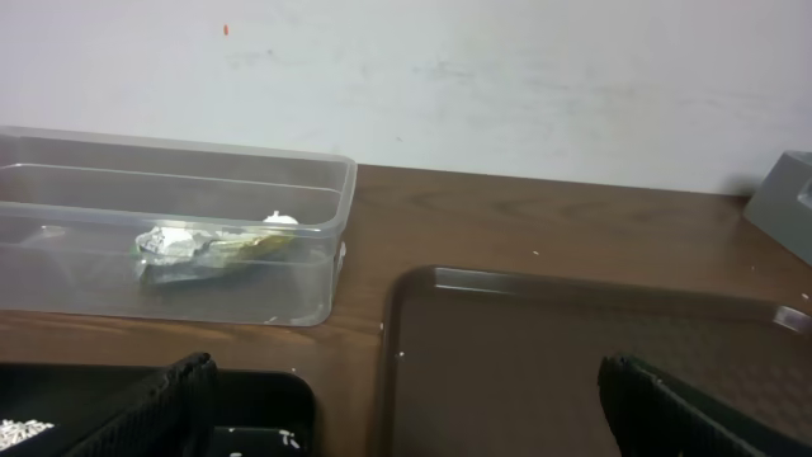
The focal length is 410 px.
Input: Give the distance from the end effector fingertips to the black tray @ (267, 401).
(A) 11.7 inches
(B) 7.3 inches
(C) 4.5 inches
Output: B
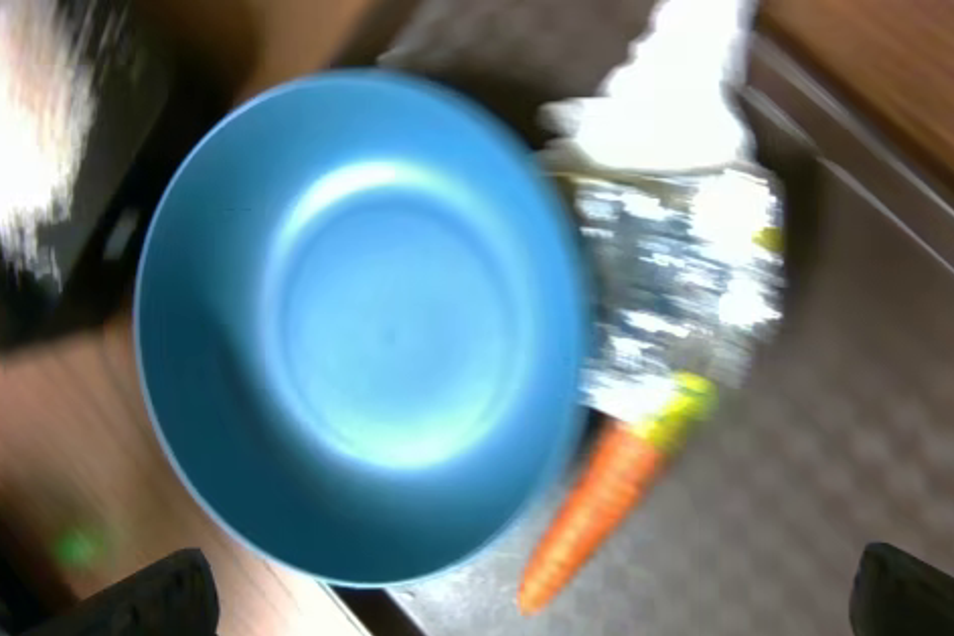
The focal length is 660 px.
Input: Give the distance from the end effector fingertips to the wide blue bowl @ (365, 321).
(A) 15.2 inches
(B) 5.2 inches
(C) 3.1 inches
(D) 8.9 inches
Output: D
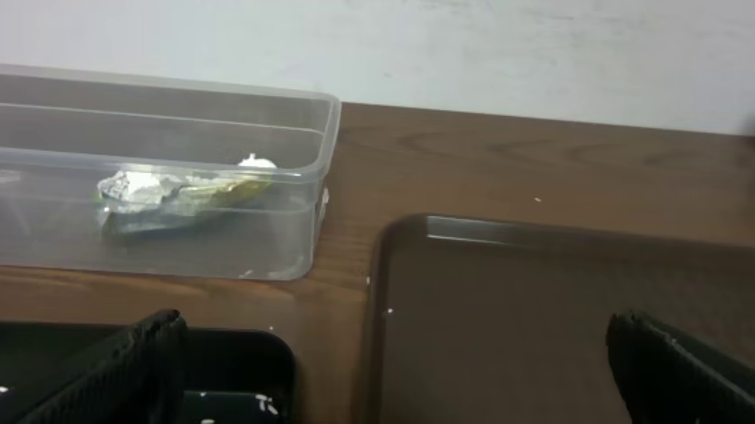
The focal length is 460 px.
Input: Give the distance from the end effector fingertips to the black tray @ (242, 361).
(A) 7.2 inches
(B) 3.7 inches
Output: A
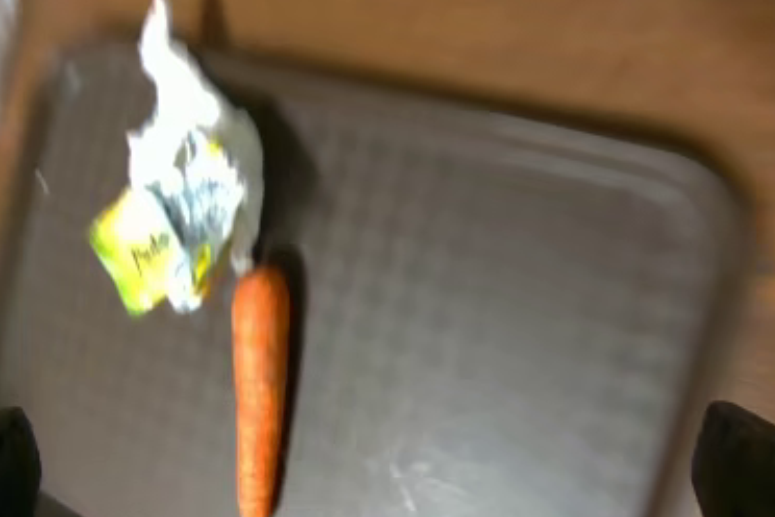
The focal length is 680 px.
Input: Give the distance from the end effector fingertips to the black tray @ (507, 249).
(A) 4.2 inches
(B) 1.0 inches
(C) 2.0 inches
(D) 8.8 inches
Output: D
